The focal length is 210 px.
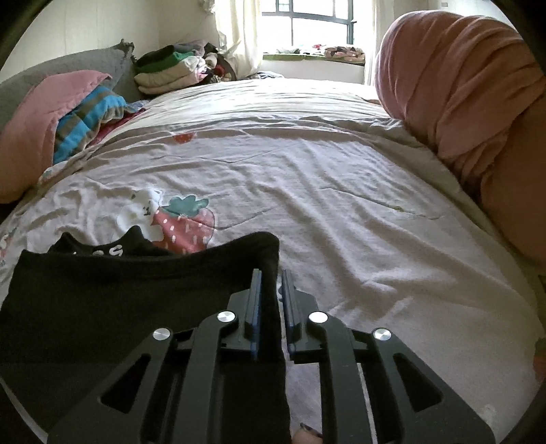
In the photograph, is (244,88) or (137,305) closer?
(137,305)

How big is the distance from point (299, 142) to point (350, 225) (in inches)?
7.88

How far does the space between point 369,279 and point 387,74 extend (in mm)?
383

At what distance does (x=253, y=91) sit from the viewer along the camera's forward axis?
815 mm

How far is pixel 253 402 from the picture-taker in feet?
0.281

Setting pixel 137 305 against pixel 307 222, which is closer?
pixel 137 305

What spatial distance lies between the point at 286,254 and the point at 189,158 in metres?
0.238

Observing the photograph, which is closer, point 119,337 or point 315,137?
point 119,337

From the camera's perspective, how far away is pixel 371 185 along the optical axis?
246mm

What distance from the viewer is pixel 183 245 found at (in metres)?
0.191

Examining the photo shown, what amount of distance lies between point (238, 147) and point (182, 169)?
0.100m

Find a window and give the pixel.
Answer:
(317, 23)

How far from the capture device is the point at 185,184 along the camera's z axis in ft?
0.867

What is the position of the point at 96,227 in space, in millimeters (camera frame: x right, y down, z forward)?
(-239, 3, 214)

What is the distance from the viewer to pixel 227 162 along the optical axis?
296 millimetres

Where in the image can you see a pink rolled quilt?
(454, 89)

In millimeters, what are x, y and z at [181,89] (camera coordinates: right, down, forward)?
(-658, -991, 1200)

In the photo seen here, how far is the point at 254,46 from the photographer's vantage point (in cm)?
156.6

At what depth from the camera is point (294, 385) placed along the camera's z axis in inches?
4.13
